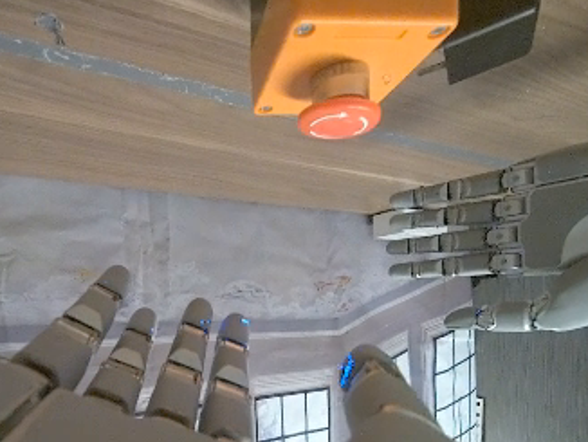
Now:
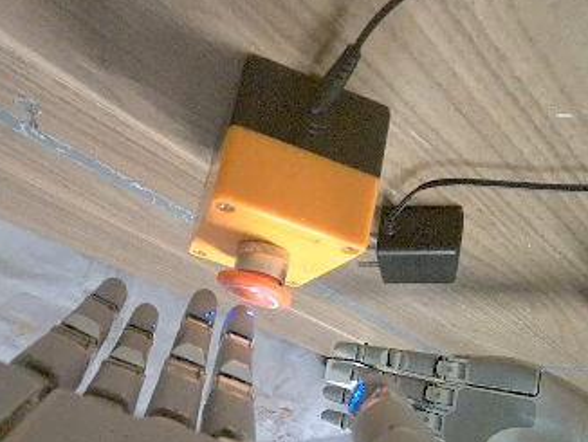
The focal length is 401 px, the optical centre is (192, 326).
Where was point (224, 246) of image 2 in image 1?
[295, 88]
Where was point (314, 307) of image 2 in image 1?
[358, 157]
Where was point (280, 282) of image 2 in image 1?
[366, 98]
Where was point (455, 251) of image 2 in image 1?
[534, 8]
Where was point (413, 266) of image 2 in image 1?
[484, 48]
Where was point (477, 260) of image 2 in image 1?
[547, 21]
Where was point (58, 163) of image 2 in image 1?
[84, 83]
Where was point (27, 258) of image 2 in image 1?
[66, 207]
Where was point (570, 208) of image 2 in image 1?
out of view
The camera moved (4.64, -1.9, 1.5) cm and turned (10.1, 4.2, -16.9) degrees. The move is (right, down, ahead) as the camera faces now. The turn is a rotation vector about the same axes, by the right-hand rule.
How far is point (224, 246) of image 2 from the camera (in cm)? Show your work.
Match in image 1: (295, 88)
Lens distortion: small, but non-square pixels can throw off triangulation
Estimated depth: about 21.2 cm
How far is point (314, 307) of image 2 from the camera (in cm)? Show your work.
Match in image 1: (358, 157)
Lens distortion: small, but non-square pixels can throw off triangulation
Estimated depth: about 52.1 cm
